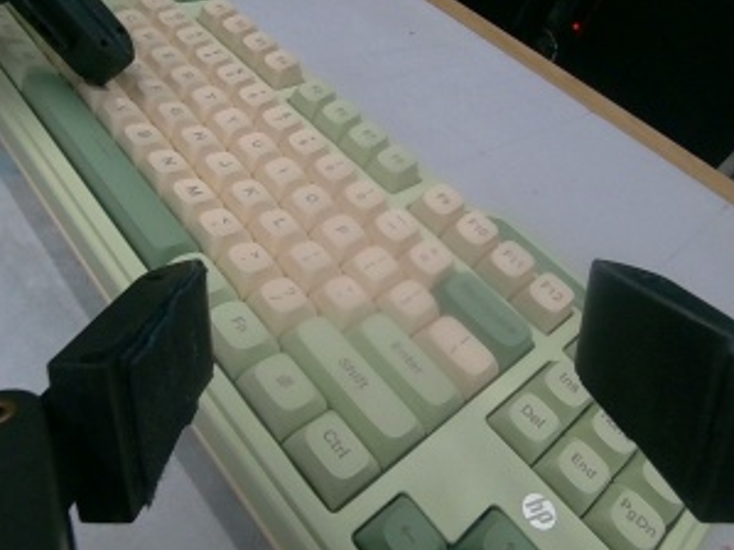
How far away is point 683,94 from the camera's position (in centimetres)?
152.9

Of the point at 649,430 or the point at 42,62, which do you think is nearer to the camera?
the point at 649,430

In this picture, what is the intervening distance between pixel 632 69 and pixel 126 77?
176.8cm

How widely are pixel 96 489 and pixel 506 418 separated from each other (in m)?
0.127

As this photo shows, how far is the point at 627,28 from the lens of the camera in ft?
5.376

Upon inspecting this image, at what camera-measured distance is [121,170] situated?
0.194 metres

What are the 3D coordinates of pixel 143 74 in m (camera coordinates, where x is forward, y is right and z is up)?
(0.237, -0.101, 0.090)

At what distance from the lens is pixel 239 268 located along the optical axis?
176 millimetres

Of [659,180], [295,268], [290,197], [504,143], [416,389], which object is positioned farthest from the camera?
[659,180]

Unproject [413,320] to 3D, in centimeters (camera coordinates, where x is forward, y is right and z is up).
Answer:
(18.1, 1.6, -1.5)

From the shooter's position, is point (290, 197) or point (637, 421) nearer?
point (637, 421)

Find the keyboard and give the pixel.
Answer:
(322, 266)

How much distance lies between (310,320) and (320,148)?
0.089m

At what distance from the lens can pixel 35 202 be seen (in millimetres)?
209

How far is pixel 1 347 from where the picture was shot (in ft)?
0.542

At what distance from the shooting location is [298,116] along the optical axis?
0.797 ft

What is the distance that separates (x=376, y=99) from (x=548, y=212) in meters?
0.130

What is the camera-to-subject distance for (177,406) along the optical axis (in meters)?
0.082
